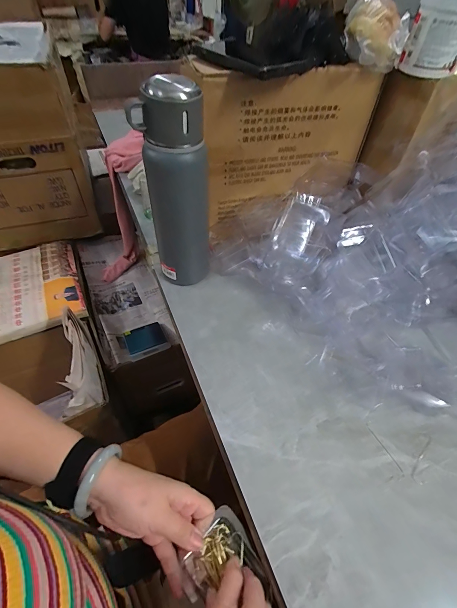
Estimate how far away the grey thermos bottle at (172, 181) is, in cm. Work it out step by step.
Edges: (161, 74), (178, 285)
True size ≈ 28.3 cm
Size in pixels = √((178 - 161)² + (285 - 74)²) = 212 px
Focal length ≈ 300 px
Distance from the camera = focal length × true size / size in pixels = 300 × 28.3 / 212 = 40.0 cm
